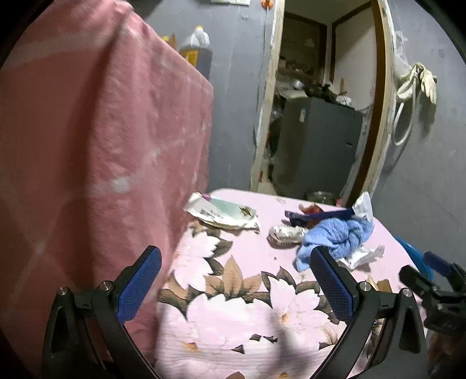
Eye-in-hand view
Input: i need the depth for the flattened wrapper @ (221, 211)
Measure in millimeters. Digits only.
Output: 277
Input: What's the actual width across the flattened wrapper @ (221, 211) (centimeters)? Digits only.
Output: 4.4
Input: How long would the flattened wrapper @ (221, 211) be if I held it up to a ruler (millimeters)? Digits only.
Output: 122
